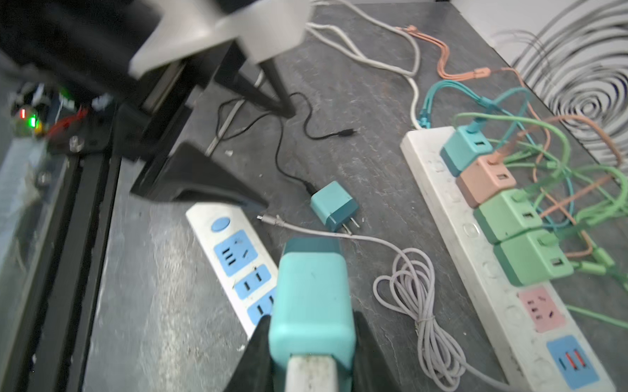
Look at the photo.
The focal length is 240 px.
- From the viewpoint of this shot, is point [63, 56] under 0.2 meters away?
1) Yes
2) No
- 1) Yes
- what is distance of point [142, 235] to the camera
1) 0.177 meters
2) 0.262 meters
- 2) 0.262 meters
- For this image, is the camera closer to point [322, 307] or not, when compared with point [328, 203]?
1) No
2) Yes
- 2) Yes
